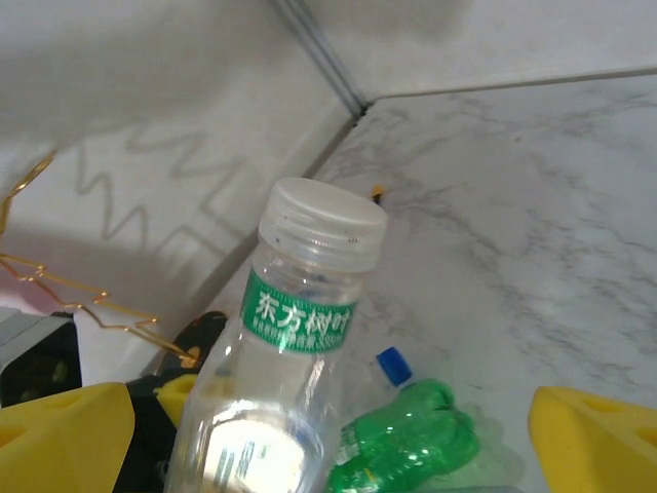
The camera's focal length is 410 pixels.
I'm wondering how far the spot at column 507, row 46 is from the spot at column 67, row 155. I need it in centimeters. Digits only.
60.4
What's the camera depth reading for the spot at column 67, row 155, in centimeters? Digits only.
56.8
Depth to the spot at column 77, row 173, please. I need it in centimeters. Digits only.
58.0
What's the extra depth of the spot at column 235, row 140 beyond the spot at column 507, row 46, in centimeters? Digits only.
20.9
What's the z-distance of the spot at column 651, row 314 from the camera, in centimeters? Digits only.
27.5
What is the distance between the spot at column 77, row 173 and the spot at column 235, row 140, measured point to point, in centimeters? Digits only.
24.7
